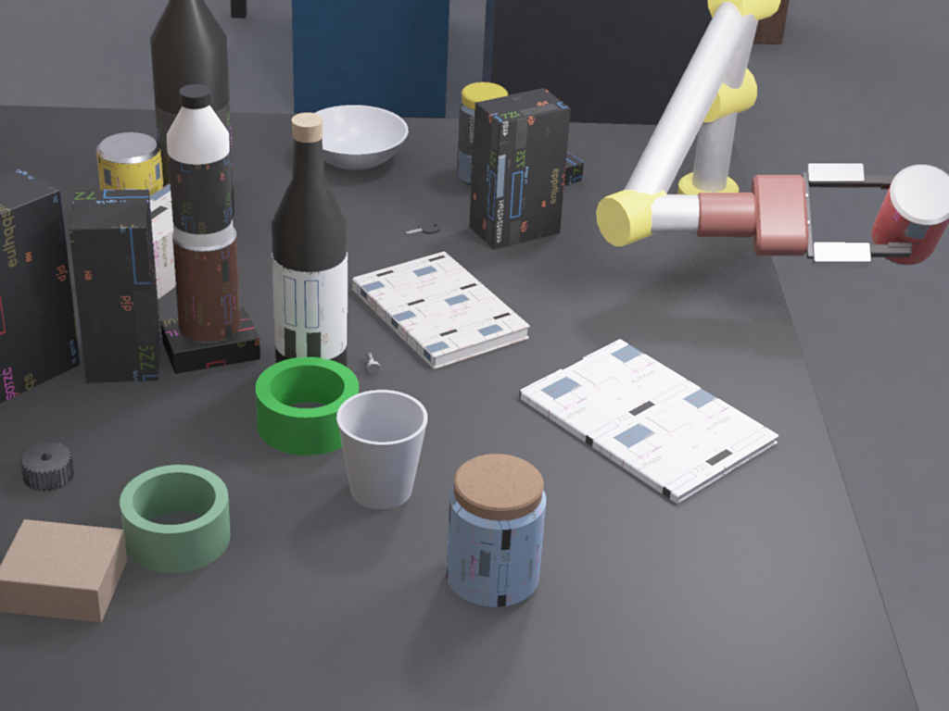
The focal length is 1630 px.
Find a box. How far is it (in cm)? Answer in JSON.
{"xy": [518, 168], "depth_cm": 193.6}
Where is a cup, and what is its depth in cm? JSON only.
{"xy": [382, 463], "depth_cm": 153.3}
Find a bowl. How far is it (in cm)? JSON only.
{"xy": [360, 136], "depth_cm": 219.3}
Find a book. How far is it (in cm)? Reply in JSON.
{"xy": [440, 309], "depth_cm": 184.1}
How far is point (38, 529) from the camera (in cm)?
147.4
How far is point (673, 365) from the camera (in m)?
1.800
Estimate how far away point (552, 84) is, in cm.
298.0
